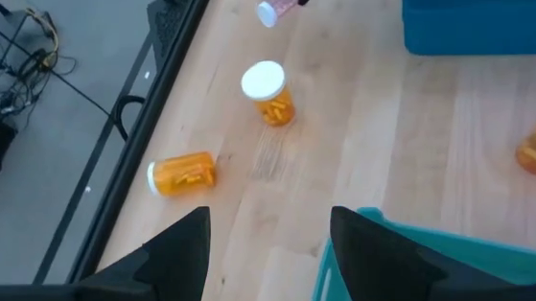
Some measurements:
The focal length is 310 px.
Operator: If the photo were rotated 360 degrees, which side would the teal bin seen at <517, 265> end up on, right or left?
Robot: right
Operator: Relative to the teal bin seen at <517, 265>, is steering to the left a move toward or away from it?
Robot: away from
